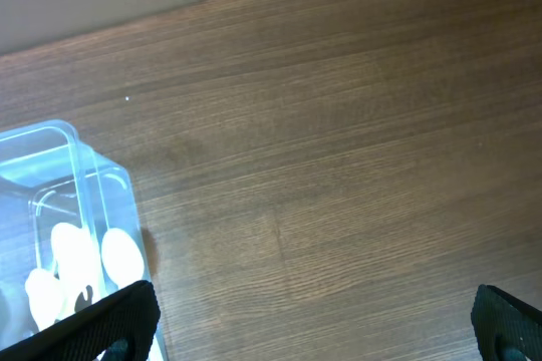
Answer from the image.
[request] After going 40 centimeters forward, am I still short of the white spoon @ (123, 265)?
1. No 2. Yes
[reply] 1.
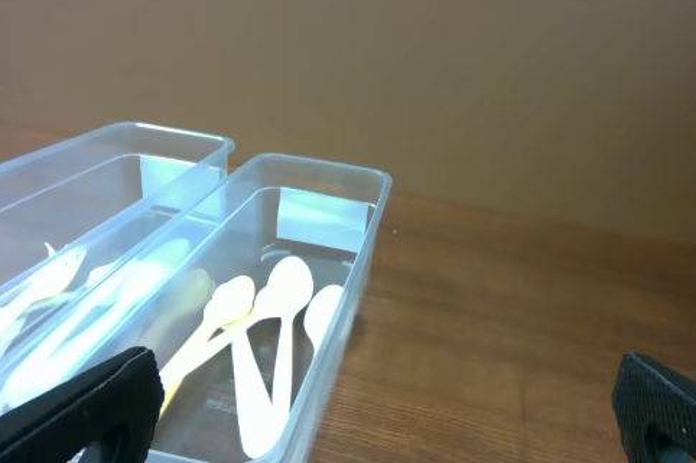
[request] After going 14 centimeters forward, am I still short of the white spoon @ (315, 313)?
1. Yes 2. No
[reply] 1.
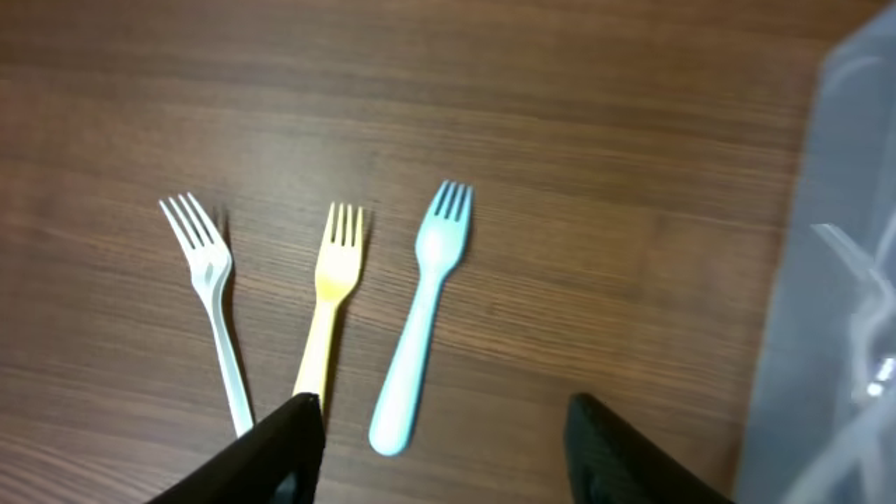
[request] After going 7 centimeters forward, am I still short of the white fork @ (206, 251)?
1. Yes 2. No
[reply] 1.
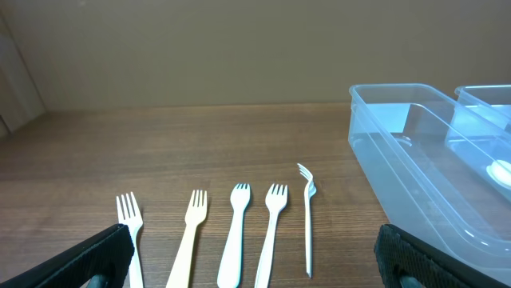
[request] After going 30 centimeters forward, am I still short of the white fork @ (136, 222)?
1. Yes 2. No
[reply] 2.
